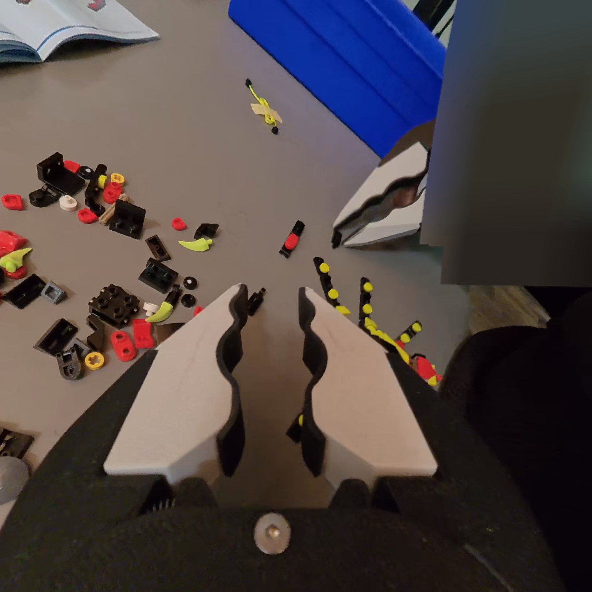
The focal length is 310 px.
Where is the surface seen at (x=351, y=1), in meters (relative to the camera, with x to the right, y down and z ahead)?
(0.057, -0.306, 0.359)

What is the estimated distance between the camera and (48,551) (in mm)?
45

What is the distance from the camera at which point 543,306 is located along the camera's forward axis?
0.383 m

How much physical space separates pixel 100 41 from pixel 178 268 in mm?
215

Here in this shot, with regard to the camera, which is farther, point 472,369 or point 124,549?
point 472,369

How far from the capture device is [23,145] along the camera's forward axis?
0.174 meters

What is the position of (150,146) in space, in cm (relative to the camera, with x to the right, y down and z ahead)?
(-10.5, -10.6, 22.7)

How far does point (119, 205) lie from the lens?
17.1 centimetres

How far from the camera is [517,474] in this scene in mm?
193

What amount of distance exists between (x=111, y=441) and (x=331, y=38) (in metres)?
0.464

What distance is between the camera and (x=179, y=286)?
0.175 m

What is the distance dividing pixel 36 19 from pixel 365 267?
298mm

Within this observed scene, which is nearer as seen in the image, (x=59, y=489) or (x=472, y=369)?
(x=59, y=489)

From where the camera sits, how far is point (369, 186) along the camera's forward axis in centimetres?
29.0

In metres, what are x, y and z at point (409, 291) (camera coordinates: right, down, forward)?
(0.112, -0.002, 0.316)

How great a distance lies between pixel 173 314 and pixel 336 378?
0.117 m

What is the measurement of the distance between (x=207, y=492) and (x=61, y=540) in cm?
2.5

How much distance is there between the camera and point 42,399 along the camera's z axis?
0.119 m

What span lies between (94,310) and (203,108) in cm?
22.5

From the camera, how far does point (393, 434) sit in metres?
0.070

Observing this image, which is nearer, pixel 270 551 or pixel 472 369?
pixel 270 551
